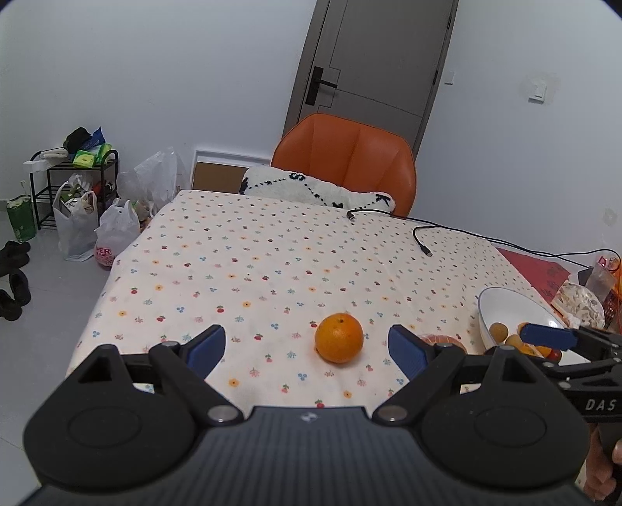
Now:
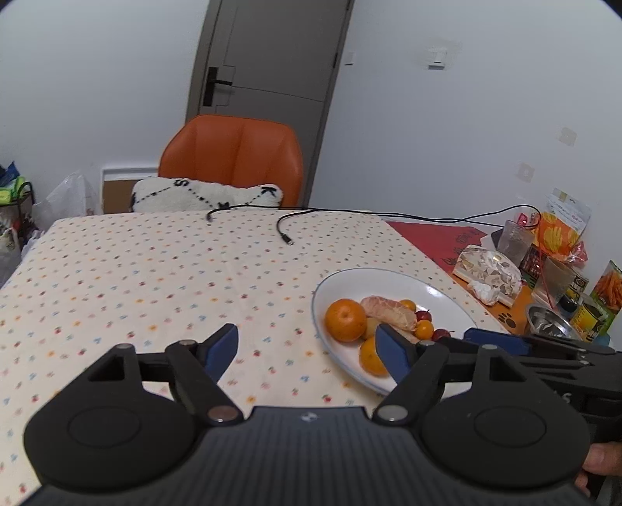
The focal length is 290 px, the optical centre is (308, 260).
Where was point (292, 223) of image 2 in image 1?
[423, 235]
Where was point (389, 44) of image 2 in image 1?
[490, 70]
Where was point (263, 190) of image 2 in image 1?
[377, 197]
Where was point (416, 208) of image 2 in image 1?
[506, 237]
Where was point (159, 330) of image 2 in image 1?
hidden
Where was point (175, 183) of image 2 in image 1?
[291, 176]
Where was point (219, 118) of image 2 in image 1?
[336, 120]
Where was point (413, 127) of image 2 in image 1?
[510, 157]
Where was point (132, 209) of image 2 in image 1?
[243, 194]
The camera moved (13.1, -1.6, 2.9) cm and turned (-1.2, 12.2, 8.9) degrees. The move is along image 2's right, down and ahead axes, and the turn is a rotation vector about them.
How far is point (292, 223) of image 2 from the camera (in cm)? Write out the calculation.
Match in image 1: (423, 235)
Lens distortion: too large to triangulate
Depth ≈ 55.5 cm
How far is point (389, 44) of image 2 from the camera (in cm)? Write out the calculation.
Match in image 1: (490, 70)
Lens distortion: too large to triangulate
Depth ≈ 116.0 cm
